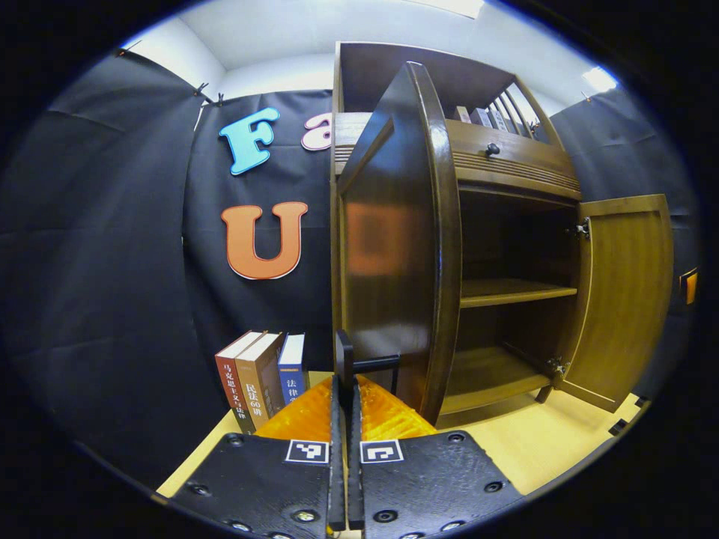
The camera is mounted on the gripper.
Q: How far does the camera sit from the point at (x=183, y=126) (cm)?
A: The depth is 57.0cm.
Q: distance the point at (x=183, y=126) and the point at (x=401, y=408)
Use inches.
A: Somewhere around 43.1in.
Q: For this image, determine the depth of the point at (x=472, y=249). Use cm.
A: I'd say 69.3cm.
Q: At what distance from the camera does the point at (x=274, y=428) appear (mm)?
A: Its depth is about 74mm.
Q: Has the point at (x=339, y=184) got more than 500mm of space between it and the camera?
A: nope
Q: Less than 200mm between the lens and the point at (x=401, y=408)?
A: yep
